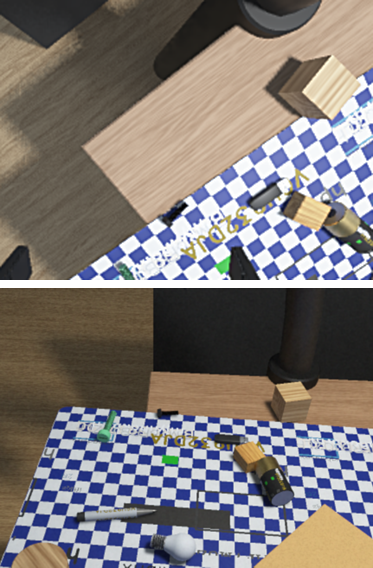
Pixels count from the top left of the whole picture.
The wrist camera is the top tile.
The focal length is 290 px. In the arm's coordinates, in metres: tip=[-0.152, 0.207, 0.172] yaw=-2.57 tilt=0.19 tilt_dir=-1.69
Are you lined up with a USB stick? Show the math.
USB stick: pixel (268, 194)
Where the gripper would land: (122, 166)
Gap right in the image ≈ 0.161 m
Gap up in the image ≈ -0.033 m
Image right, in the arm's axes = (cos(yaw), sin(yaw)) = (cos(-2.57), sin(-2.57)) = (-0.841, -0.541)
Image up, in the arm's axes = (-sin(yaw), cos(yaw)) = (0.541, -0.841)
Move = gap right × image right + gap up × image up = 0.161 × (-0.841, -0.541) + (-0.033) × (0.541, -0.841) = (-0.153, -0.059) m
New position = tip + move = (-0.152, 0.207) + (-0.153, -0.059) = (-0.305, 0.148) m
Length of the move = √((-0.153)² + (-0.059)²) = 0.164 m
Lined up (within 0.02 m)? 0.164 ≥ 0.02, so no
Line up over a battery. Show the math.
Battery: pixel (351, 229)
Where the gripper would land: (122, 166)
Gap right in the image ≈ 0.247 m
Gap up in the image ≈ -0.067 m
Image right, in the arm's axes = (cos(yaw), sin(yaw)) = (cos(-2.57), sin(-2.57)) = (-0.841, -0.541)
Image up, in the arm's axes = (-sin(yaw), cos(yaw)) = (0.541, -0.841)
Move = gap right × image right + gap up × image up = 0.247 × (-0.841, -0.541) + (-0.067) × (0.541, -0.841) = (-0.244, -0.077) m
New position = tip + move = (-0.152, 0.207) + (-0.244, -0.077) = (-0.396, 0.130) m
Length of the move = √((-0.244)² + (-0.077)²) = 0.256 m
Lined up already (within 0.02 m)? 0.256 ≥ 0.02, so no
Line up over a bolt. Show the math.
Bolt: pixel (175, 215)
Where the gripper would land: (122, 166)
Gap right in the image ≈ 0.056 m
Gap up in the image ≈ -0.053 m
Image right, in the arm's axes = (cos(yaw), sin(yaw)) = (cos(-2.57), sin(-2.57)) = (-0.841, -0.541)
Image up, in the arm's axes = (-sin(yaw), cos(yaw)) = (0.541, -0.841)
Move = gap right × image right + gap up × image up = 0.056 × (-0.841, -0.541) + (-0.053) × (0.541, -0.841) = (-0.076, 0.014) m
New position = tip + move = (-0.152, 0.207) + (-0.076, 0.014) = (-0.228, 0.221) m
Length of the move = √((-0.076)² + 0.014²) = 0.077 m
Lined up already (within 0.02 m)? 0.077 ≥ 0.02, so no
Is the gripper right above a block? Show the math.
Block: pixel (320, 88)
Where the gripper would land: (122, 166)
Gap right in the image ≈ 0.185 m
Gap up in the image ≈ 0.081 m
Image right, in the arm's axes = (cos(yaw), sin(yaw)) = (cos(-2.57), sin(-2.57)) = (-0.841, -0.541)
Image up, in the arm's axes = (-sin(yaw), cos(yaw)) = (0.541, -0.841)
Move = gap right × image right + gap up × image up = 0.185 × (-0.841, -0.541) + 0.081 × (0.541, -0.841) = (-0.112, -0.168) m
New position = tip + move = (-0.152, 0.207) + (-0.112, -0.168) = (-0.264, 0.039) m
Length of the move = √((-0.112)² + (-0.168)²) = 0.202 m
Lined up (within 0.02 m)? 0.202 ≥ 0.02, so no
